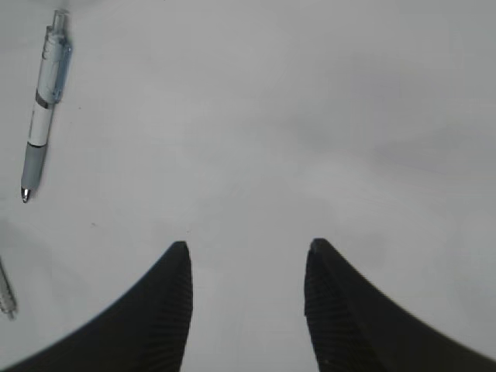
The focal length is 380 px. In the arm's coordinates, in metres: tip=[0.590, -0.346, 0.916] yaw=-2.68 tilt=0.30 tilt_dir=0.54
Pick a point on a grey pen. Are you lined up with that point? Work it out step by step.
Grey pen: pixel (8, 301)
Spot straight below the gripper: (303, 128)
Gap right in the image ~ -0.257 m
Gap up in the image ~ -0.186 m
Image right, in the arm's axes = (cos(yaw), sin(yaw)) = (cos(-2.68), sin(-2.68)) = (-0.895, -0.445)
Image up, in the arm's axes = (-sin(yaw), cos(yaw)) = (0.445, -0.895)
Move = gap right * image right + gap up * image up = -0.257 * (-0.895, -0.445) + (-0.186) * (0.445, -0.895) = (0.147, 0.281) m
Goal = tip + move = (0.590, -0.346) + (0.147, 0.281) = (0.737, -0.065) m
Length of the move = sqrt(0.147**2 + 0.281**2) = 0.317 m
Lined up (within 0.02 m)? 0.317 >= 0.02, so no
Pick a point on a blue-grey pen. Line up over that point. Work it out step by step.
Blue-grey pen: pixel (50, 79)
Spot straight below the gripper: (303, 128)
Gap right in the image ~ -0.168 m
Gap up in the image ~ 0.020 m
Image right, in the arm's axes = (cos(yaw), sin(yaw)) = (cos(-2.68), sin(-2.68)) = (-0.895, -0.445)
Image up, in the arm's axes = (-sin(yaw), cos(yaw)) = (0.445, -0.895)
Move = gap right * image right + gap up * image up = -0.168 * (-0.895, -0.445) + 0.020 * (0.445, -0.895) = (0.159, 0.057) m
Goal = tip + move = (0.590, -0.346) + (0.159, 0.057) = (0.749, -0.289) m
Length of the move = sqrt(0.159**2 + 0.057**2) = 0.169 m
Lined up already (within 0.02 m)? 0.169 >= 0.02, so no
